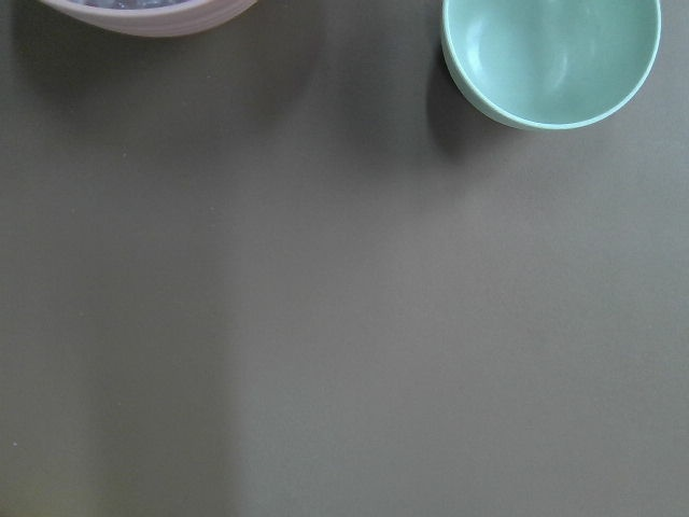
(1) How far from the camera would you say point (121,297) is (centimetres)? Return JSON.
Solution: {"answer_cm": 32.8}
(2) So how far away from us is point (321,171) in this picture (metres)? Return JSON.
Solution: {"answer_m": 0.338}
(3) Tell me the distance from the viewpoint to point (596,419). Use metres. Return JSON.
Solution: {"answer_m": 0.354}
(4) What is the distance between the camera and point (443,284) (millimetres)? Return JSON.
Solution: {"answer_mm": 345}
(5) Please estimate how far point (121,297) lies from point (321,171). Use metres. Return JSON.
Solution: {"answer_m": 0.157}
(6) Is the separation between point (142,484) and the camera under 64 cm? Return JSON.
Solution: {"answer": true}
